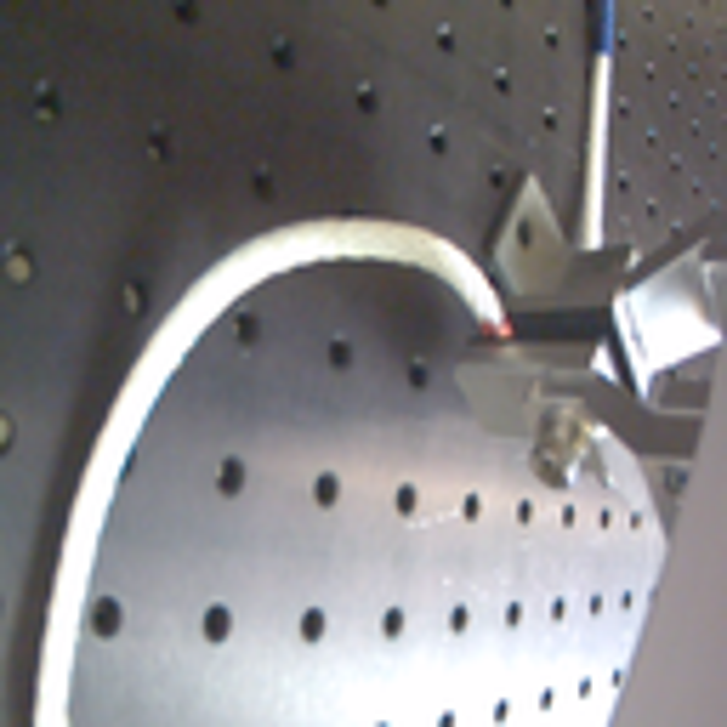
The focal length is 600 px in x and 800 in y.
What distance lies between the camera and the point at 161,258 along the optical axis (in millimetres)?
118

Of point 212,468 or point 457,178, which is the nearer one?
point 212,468

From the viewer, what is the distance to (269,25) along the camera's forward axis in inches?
5.20

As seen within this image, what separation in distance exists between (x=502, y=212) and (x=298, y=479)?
0.286ft

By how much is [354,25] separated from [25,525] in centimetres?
11.7

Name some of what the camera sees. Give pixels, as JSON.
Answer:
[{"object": "cable", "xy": [269, 264]}]

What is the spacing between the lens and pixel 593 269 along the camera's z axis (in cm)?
17.9

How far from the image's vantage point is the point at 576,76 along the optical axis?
0.202 meters

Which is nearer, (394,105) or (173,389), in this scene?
(173,389)

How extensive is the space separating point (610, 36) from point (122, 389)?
198mm

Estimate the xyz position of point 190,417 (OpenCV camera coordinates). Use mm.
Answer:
(-35, 8, 121)

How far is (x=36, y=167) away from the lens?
0.338ft

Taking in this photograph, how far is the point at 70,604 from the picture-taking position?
9.8cm

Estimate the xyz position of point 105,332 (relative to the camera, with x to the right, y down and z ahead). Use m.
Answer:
(-0.050, -0.005, 0.111)

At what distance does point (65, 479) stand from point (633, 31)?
0.817ft

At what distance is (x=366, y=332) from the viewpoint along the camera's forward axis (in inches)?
5.78

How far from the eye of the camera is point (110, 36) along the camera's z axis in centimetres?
11.1

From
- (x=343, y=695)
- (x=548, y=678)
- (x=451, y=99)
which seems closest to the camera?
(x=343, y=695)
